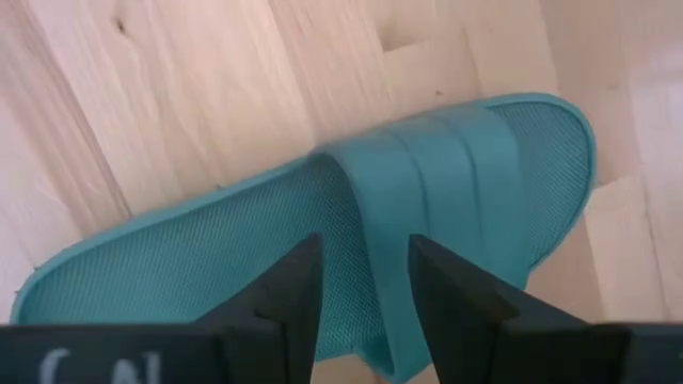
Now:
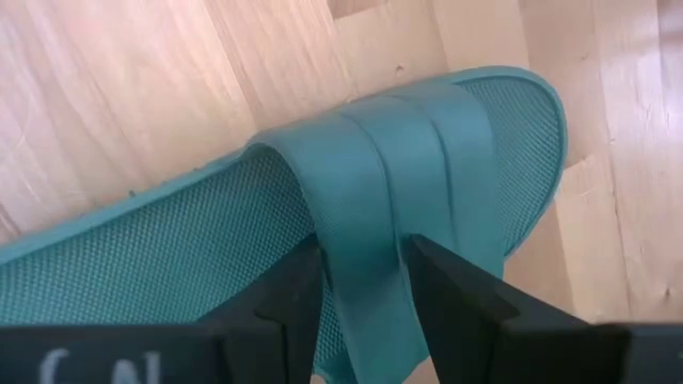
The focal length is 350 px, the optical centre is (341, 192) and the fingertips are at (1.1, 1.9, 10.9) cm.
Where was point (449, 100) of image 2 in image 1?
[480, 123]
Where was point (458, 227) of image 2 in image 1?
[485, 236]
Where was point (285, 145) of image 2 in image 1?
[340, 155]
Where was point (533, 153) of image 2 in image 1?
[562, 171]
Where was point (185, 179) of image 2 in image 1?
[258, 179]
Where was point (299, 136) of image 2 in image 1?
[351, 148]
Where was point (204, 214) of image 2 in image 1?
[275, 205]
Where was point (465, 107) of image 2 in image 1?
[494, 130]
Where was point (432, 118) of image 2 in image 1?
[464, 138]
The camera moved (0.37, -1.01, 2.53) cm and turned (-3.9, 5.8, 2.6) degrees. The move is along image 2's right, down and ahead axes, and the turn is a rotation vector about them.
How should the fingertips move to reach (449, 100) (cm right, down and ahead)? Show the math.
Match in image 1: (480, 123)
Lens distortion: small
With the camera's turn undone = (480, 123) rotated by (3.9, -5.8, -2.6) degrees = (439, 95)
Disparity in x = 439 - 449 = -10 px
Pixels from centre = 439 - 341 = 98 px
Depth = (focal length * move right - pixels from centre * move ahead) / disparity = (350 * 0.37 - 98 * 2.53) / (-10) = (129.5 - 247.94) / (-10) = -118.44 / (-10) = 11.8 cm
Right of the camera = (x - centre x) * depth / focal length = (449 - 341) * 11.8 / 350 = 3.6 cm
Down from the camera = (y - centre y) * depth / focal length = (100 - 192) * 11.8 / 350 = -3.1 cm
From the fingertips = (right, down, depth) - fingertips = (3.6, -3.1, 11.8) - (1.1, 1.9, 10.9) = (2.5, -5.0, 0.9) cm
If I closed now, would that point be between the fingertips? no
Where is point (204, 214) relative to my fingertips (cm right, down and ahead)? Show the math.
Match in image 1: (275, 205)
Lens distortion: small
With the camera's turn undone = (275, 205) rotated by (3.9, -5.8, -2.6) degrees = (238, 185)
Disparity in x = 238 - 204 = 34 px
Pixels from centre = 238 - 341 = -103 px
Depth = (focal length * move right - pixels from centre * move ahead) / disparity = (350 * 0.37 - (-103) * 2.53) / 34 = (129.5 - (-260.59)) / 34 = 390.09 / 34 = 11.5 cm
Right of the camera = (x - centre x) * depth / focal length = (204 - 341) * 11.5 / 350 = -4.5 cm
Down from the camera = (y - centre y) * depth / focal length = (214 - 192) * 11.5 / 350 = 0.7 cm
From the fingertips = (right, down, depth) - fingertips = (-4.5, 0.7, 11.5) - (1.1, 1.9, 10.9) = (-5.6, -1.2, 0.6) cm
If I closed now, would that point be between the fingertips? no
